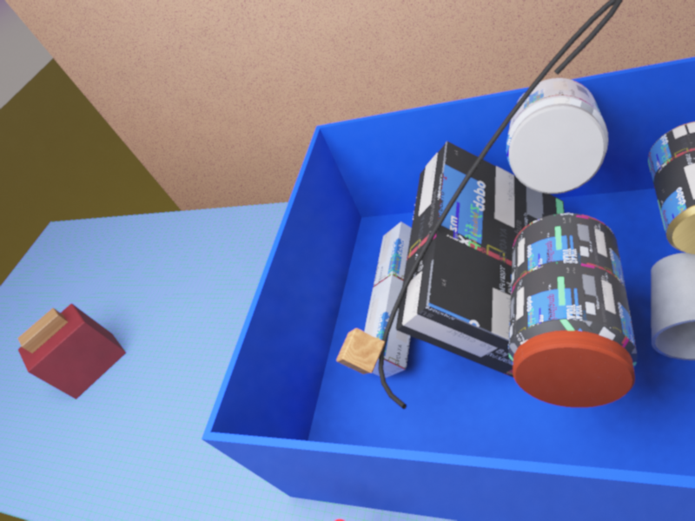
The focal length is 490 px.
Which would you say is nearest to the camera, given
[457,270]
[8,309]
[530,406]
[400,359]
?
[457,270]

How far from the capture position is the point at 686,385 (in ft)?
1.48

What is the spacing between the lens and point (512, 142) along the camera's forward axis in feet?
1.44

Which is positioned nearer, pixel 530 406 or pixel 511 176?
pixel 530 406

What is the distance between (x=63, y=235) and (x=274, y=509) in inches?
30.92

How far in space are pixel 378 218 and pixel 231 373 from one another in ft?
1.22

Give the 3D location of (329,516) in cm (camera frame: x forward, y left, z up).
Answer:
(48.9, 1.8, -25.4)

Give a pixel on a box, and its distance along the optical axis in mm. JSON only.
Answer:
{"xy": [467, 256], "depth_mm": 465}

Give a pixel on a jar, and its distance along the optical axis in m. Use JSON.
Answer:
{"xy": [557, 137], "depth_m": 0.423}

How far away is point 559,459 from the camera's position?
449mm

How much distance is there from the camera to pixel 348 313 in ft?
2.09

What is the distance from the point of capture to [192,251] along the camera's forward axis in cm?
83.8

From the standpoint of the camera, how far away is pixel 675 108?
0.51m

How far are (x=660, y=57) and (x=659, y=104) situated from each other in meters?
0.38

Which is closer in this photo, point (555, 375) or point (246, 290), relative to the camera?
point (555, 375)

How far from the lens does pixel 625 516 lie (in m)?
0.33

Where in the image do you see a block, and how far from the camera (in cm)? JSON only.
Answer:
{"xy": [74, 354], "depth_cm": 68.1}

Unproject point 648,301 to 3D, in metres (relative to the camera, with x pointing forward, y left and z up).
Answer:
(0.512, -0.313, -0.043)

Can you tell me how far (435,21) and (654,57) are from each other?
0.36 m

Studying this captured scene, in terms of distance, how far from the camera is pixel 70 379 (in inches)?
27.25
